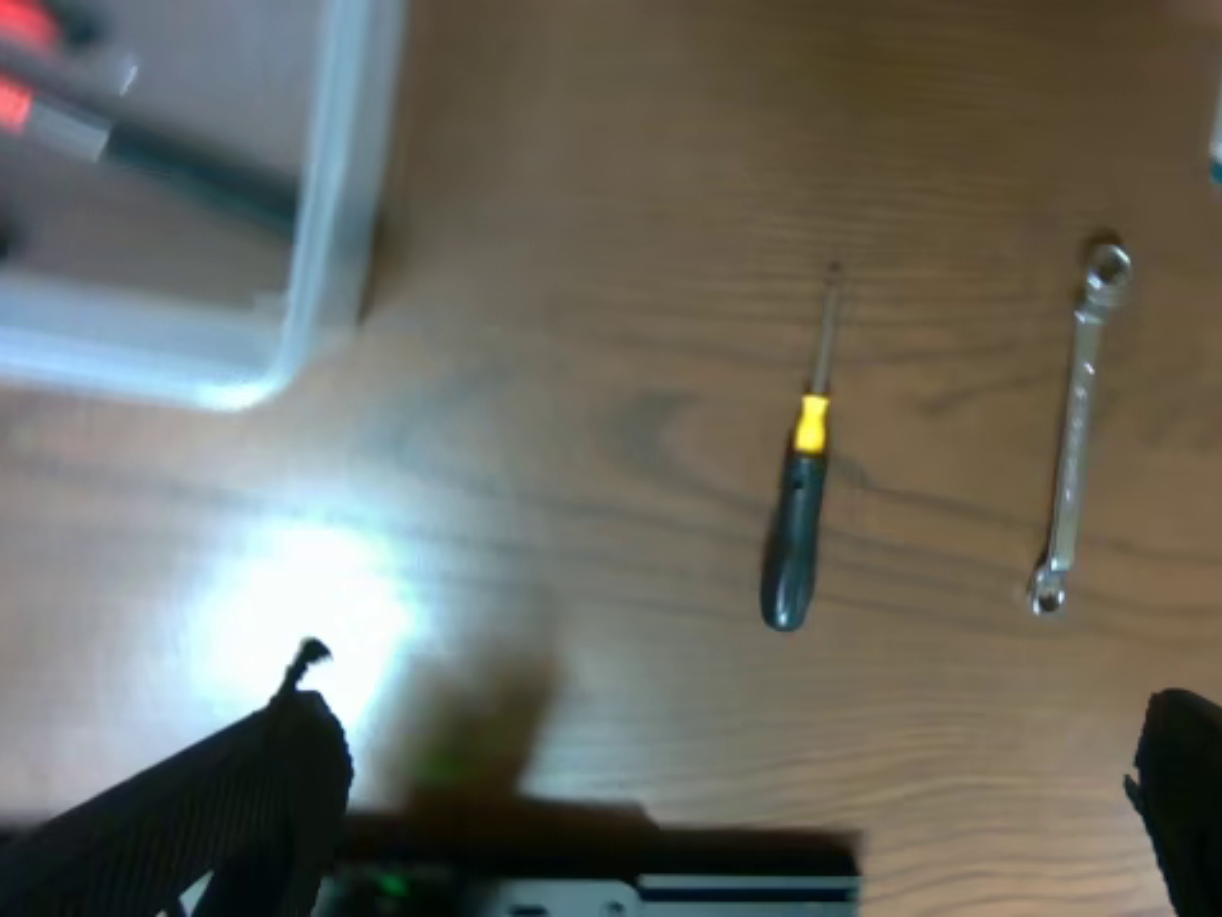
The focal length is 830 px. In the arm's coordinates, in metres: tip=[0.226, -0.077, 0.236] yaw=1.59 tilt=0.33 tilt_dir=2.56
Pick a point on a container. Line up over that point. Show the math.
Container: pixel (156, 304)
Going straight down, the gripper lands at: (619, 448)
Error right in the image ≈ -0.167 m
Error up in the image ≈ 0.057 m
Image right, in the arm's axes = (cos(yaw), sin(yaw)) = (cos(1.59), sin(1.59)) = (-0.019, 1.000)
Image up, in the arm's axes = (-sin(yaw), cos(yaw)) = (-1.000, -0.019)
Move = error right × image right + error up × image up = -0.167 × (-0.019, 1.000) + 0.057 × (-1.000, -0.019) = (-0.054, -0.168) m
Target = tip + move = (0.226, -0.077) + (-0.054, -0.168) = (0.172, -0.245) m
Length of the move = √((-0.054)² + (-0.168)²) = 0.176 m
Lined up to begin with (within 0.02 m)? 0.176 ≥ 0.02, so no
